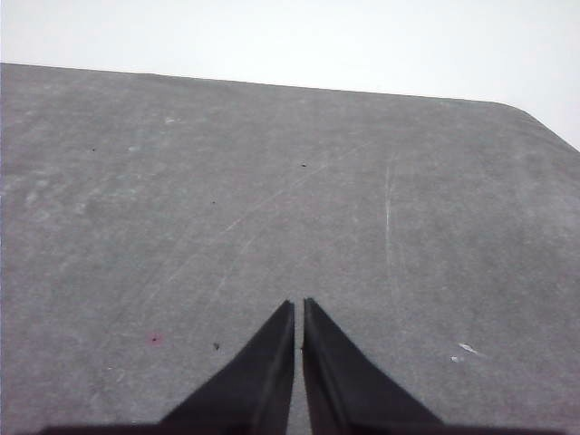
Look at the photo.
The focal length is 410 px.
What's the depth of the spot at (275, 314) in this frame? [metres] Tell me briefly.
Around 0.112 metres.
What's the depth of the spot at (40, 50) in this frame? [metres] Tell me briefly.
Around 0.644 metres.
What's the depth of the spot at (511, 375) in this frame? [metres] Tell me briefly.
Around 0.247 metres.
